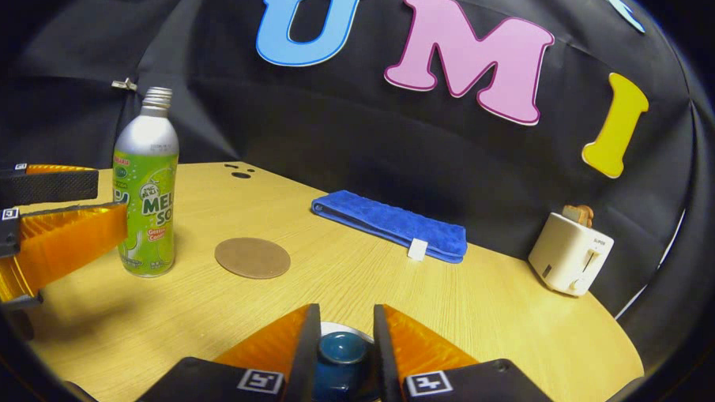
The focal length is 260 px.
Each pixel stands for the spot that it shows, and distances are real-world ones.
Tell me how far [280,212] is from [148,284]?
331 mm

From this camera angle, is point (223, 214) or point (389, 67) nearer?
point (223, 214)

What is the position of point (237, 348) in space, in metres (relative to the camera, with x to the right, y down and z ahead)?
(-0.050, 0.071, 0.081)

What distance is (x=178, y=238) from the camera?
0.893ft

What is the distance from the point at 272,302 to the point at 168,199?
0.148m

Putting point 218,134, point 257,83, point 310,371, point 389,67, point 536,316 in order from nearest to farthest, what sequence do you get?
point 310,371 < point 536,316 < point 389,67 < point 257,83 < point 218,134

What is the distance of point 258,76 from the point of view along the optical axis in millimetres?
641

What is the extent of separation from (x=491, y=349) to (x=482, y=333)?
3.2 centimetres

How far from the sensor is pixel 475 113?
511 millimetres

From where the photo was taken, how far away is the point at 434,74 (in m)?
0.511

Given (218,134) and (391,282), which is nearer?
(391,282)

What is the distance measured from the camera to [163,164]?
15.9 cm

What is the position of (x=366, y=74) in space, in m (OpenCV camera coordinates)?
(0.026, -0.358, 0.561)

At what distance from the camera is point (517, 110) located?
1.526 feet

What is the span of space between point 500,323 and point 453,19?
27.73 inches

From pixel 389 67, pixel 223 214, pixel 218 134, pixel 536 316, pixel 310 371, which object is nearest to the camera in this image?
pixel 310 371

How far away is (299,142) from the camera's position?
69.2cm

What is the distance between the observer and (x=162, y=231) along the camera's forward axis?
175mm

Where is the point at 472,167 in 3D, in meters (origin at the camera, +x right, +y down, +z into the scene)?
(0.277, -0.090, 0.564)

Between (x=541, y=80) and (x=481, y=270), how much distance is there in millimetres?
511

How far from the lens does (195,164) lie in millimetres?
665

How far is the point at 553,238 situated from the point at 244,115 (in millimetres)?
957

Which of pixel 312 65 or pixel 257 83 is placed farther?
pixel 257 83
